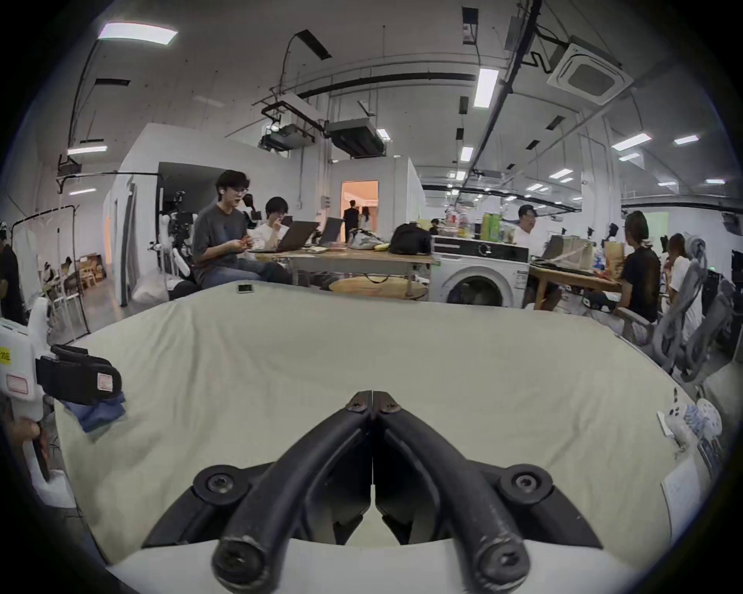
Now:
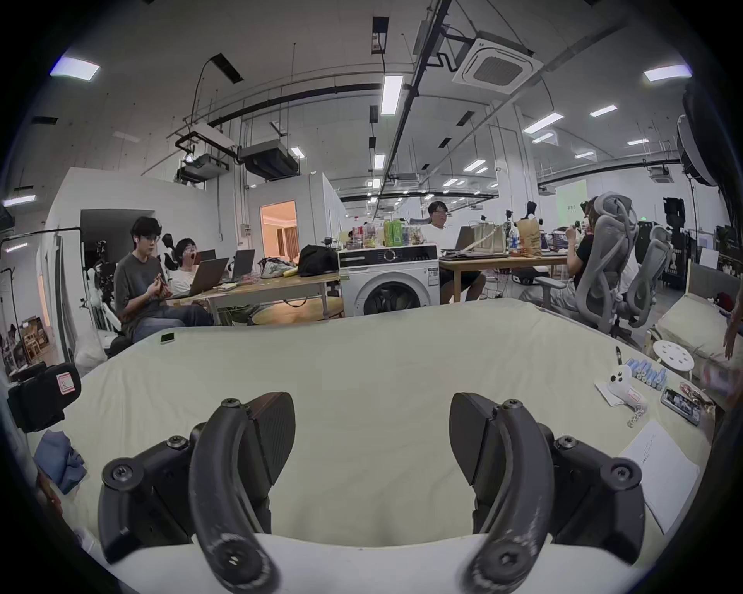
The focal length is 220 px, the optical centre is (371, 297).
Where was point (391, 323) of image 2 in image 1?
[482, 317]
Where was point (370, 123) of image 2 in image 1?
[459, 114]
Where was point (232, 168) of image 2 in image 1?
[318, 141]
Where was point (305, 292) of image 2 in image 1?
[392, 269]
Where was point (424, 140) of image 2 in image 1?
[512, 139]
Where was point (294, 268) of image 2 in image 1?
[385, 244]
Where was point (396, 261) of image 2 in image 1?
[488, 256]
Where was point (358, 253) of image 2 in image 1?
[454, 241]
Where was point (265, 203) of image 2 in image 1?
[348, 179]
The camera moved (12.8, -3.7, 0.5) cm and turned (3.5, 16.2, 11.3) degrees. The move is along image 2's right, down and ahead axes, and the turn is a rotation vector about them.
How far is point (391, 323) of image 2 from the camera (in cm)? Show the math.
In image 1: (482, 317)
Lens distortion: too large to triangulate
Depth ≈ 85.1 cm
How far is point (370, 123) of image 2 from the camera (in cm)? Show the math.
In image 1: (459, 114)
Lens distortion: too large to triangulate
Depth ≈ 586.3 cm
